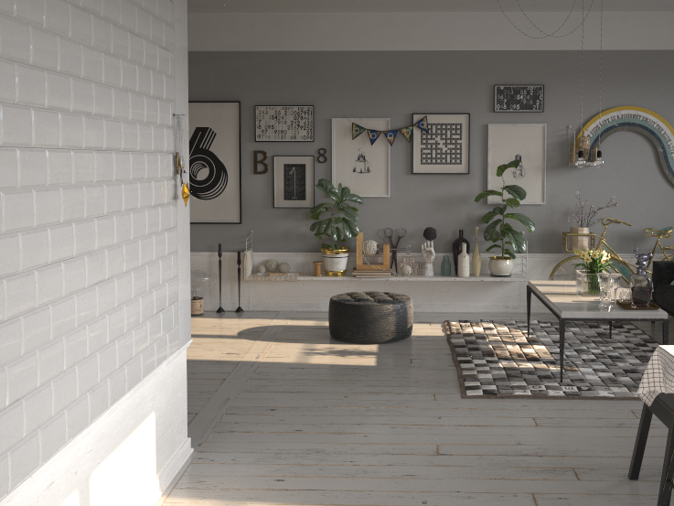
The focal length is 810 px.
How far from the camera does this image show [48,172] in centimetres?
253

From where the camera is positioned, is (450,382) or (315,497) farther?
(450,382)

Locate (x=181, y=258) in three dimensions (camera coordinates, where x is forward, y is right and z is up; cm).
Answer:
(406, -77, -2)

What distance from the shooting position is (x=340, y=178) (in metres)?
8.12

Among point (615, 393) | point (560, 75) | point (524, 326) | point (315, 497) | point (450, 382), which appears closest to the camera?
point (315, 497)

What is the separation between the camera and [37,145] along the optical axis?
8.06 feet

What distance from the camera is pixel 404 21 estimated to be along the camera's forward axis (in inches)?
312

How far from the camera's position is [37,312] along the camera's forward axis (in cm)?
248

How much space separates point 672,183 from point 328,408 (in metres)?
4.69

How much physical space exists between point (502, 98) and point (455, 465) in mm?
4727

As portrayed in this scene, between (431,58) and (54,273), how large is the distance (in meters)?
6.00

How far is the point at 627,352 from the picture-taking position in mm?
6332

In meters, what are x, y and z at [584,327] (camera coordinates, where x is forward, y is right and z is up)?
(7.28, 2.25, -0.67)

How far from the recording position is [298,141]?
8.11m

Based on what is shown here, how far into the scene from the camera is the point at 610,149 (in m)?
7.89

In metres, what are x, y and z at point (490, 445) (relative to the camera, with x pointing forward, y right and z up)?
(4.37, 0.83, -1.03)

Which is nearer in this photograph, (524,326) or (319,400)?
(319,400)

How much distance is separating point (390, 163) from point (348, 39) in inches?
51.1

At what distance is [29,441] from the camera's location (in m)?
2.45

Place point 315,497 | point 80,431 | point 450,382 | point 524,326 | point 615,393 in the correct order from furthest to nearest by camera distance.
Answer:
point 524,326, point 450,382, point 615,393, point 315,497, point 80,431

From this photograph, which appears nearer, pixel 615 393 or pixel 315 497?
pixel 315 497

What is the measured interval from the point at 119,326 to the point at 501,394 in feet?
9.34

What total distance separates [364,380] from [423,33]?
385 cm
